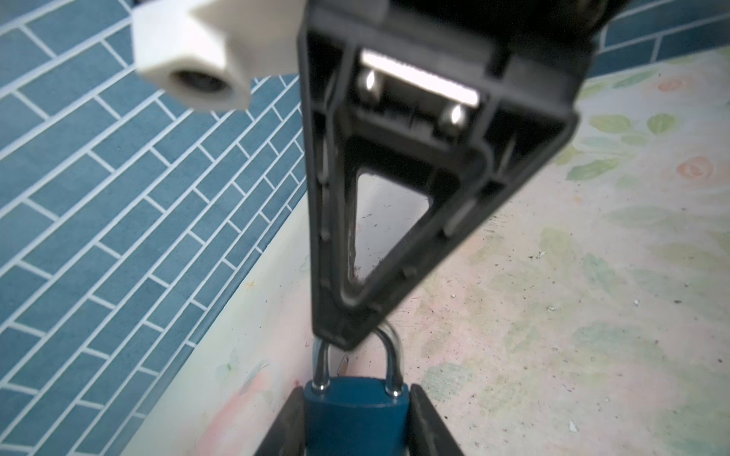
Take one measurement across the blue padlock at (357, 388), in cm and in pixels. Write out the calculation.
Actual span ≈ 3.6 cm
Edge pixels: (303, 388), (407, 388)
Span in pixels = 407 − 303 = 104 px
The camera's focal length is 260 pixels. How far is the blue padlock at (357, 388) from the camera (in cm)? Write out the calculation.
Depth = focal length × actual span ÷ span in pixels = 260 × 3.6 ÷ 104 = 9.0 cm
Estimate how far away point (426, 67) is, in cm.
5.4
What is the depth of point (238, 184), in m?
0.534
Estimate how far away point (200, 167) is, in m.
0.479
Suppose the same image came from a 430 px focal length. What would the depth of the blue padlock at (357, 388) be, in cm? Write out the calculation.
Depth = focal length × actual span ÷ span in pixels = 430 × 3.6 ÷ 104 = 14.9 cm
